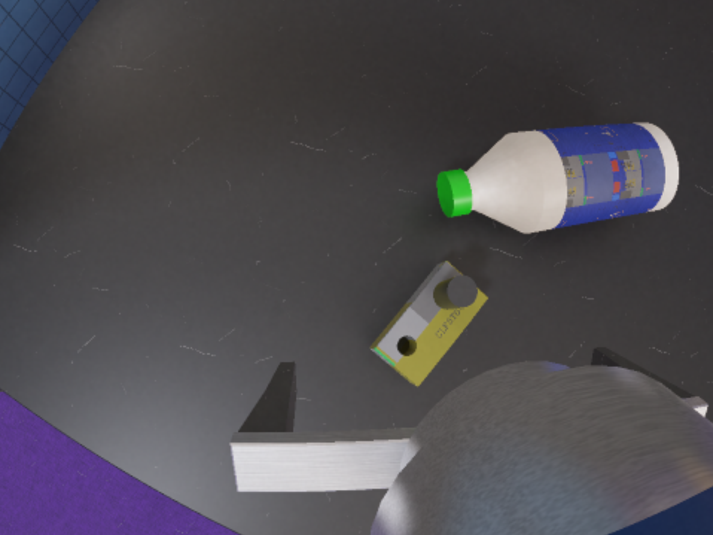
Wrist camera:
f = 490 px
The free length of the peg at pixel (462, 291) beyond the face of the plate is 3.3 centimetres.
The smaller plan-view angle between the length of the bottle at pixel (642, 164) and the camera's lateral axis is 12 deg.
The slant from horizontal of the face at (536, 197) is 43 deg.
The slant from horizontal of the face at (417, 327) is 1 deg.
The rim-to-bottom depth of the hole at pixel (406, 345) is 2.3 centimetres.
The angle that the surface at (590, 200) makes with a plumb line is 46 deg.
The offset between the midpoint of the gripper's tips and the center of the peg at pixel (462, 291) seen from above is 5.5 centimetres.
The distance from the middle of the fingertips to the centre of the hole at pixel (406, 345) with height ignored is 1.5 centimetres.
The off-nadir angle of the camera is 9 deg.
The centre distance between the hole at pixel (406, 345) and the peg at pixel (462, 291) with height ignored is 4.3 centimetres.
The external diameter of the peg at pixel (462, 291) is 1.9 centimetres.
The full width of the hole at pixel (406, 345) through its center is 1.3 centimetres.
